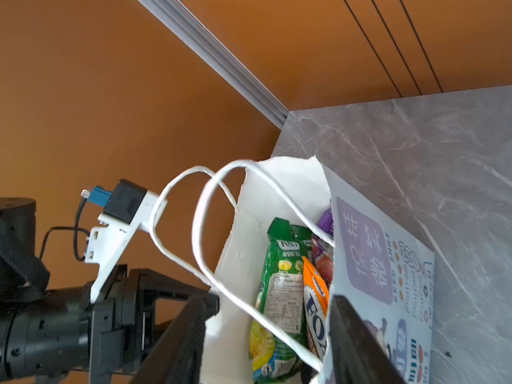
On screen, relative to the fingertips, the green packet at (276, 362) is lower.
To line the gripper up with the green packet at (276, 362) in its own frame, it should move 1.4 centimetres to the right and 23.0 centimetres down.
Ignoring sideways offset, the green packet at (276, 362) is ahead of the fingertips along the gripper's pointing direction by 10.5 centimetres.
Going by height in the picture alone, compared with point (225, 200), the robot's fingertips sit lower.
